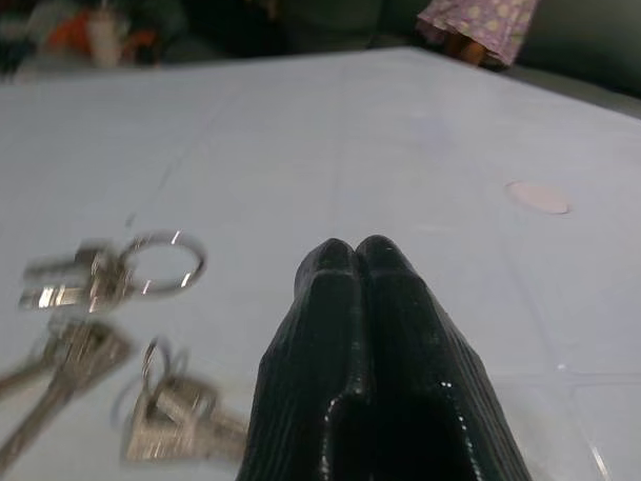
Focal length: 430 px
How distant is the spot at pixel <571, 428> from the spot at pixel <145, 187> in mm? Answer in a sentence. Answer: Between the spot at pixel <145, 187> and the spot at pixel <571, 428>, the distance is 247 millimetres.
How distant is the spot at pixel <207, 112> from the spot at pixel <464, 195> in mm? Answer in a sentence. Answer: Between the spot at pixel <464, 195> and the spot at pixel <207, 112>, the distance is 223 millimetres.
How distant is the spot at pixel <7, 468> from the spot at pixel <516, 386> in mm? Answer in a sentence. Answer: Between the spot at pixel <516, 386> and the spot at pixel <7, 468>, the distance is 186 millimetres.
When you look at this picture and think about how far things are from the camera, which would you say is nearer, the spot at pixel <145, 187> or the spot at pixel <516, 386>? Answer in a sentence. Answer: Of the spot at pixel <145, 187> and the spot at pixel <516, 386>, the camera is closer to the spot at pixel <516, 386>.
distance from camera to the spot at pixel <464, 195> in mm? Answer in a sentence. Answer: Looking through the camera, the spot at pixel <464, 195> is about 316 millimetres away.
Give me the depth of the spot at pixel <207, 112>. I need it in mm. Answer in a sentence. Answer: The distance between the lens and the spot at pixel <207, 112> is 366 millimetres.
